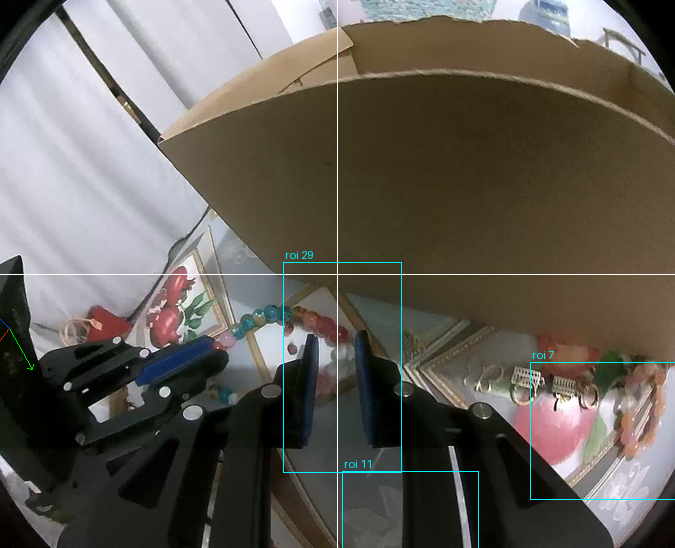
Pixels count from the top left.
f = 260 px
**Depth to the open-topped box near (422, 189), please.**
54 millimetres

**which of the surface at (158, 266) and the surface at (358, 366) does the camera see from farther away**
The surface at (158, 266)

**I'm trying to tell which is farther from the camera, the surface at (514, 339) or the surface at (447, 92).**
The surface at (514, 339)

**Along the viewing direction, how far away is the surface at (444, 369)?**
110 millimetres

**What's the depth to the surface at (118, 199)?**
787 millimetres

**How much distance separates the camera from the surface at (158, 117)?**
791 millimetres

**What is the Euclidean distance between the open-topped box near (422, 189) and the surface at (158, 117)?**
1297 millimetres

